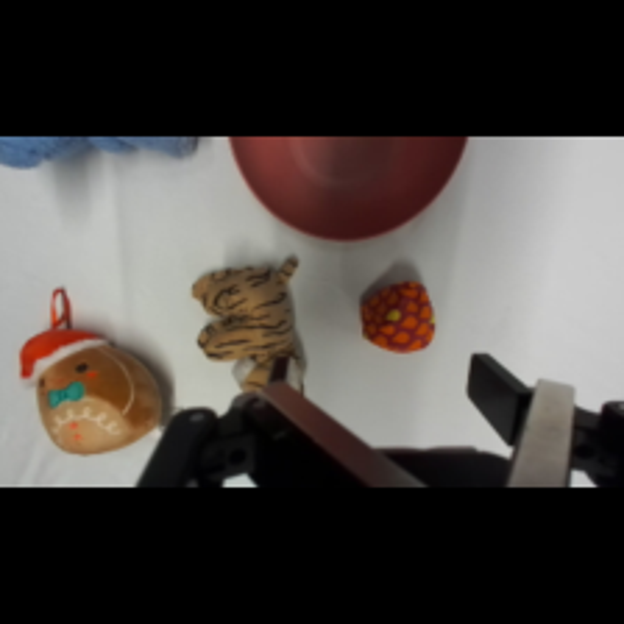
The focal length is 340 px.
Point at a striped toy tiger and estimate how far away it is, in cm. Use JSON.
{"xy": [254, 307], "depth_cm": 27.6}
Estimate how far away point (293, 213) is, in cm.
26.7
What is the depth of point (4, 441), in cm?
37.3
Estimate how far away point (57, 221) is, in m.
0.312
